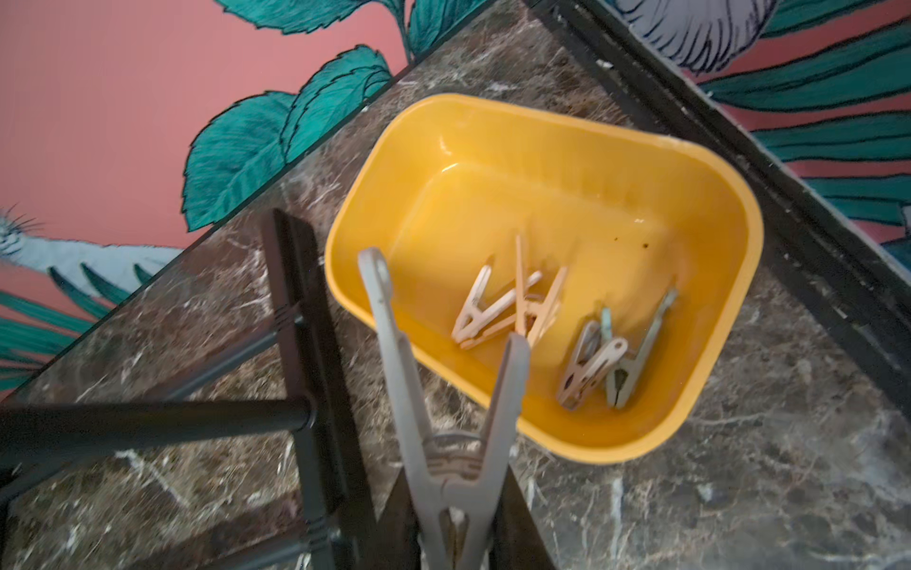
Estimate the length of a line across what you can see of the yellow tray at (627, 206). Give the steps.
Physical span ~ 24.4 cm
Opposite edges: (363, 167), (722, 346)
Span in the image = sqrt((722 - 363)**2 + (346 - 167)**2) = 401 px
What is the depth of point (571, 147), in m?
0.204
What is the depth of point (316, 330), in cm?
27.7
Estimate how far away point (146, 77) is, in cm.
30.2
